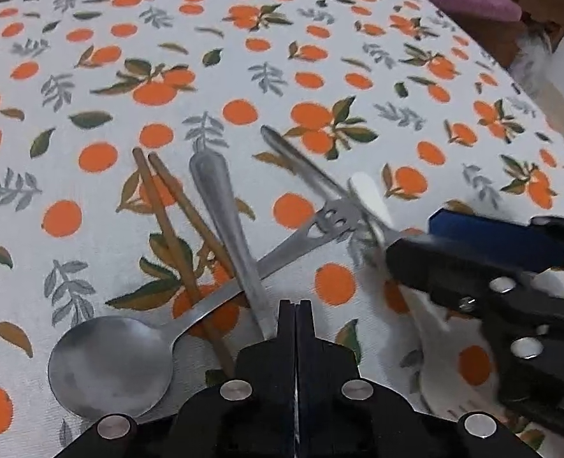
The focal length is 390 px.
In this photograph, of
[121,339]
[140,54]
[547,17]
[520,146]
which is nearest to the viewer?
[121,339]

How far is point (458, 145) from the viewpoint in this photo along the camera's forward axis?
0.253 m

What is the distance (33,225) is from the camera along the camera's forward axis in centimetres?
16.2

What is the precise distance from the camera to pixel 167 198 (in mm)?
185

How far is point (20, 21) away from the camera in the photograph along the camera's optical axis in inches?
9.60

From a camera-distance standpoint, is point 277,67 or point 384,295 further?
point 277,67

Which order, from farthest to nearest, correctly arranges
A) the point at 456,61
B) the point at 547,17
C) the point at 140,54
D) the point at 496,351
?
the point at 547,17 > the point at 456,61 > the point at 140,54 > the point at 496,351

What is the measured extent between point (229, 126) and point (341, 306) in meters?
0.118

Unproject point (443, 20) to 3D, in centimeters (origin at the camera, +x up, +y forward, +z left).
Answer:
(24.2, 38.0, -18.6)

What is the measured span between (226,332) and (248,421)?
82mm

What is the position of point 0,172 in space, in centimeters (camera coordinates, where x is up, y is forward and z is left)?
(2.9, 17.2, 15.4)

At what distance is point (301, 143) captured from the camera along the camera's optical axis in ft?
0.727

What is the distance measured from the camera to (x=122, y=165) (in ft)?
0.622

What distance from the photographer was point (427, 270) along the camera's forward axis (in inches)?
5.08

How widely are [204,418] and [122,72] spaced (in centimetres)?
22.7

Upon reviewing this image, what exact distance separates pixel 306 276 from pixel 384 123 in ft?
0.419

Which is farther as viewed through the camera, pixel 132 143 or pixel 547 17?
pixel 547 17

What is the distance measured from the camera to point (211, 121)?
217 millimetres

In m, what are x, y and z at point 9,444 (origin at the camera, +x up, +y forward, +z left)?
(-0.087, 0.110, 0.109)

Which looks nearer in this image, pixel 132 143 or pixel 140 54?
pixel 132 143

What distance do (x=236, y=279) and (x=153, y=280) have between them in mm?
36

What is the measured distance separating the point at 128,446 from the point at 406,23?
41.0cm

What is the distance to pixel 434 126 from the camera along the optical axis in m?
0.258
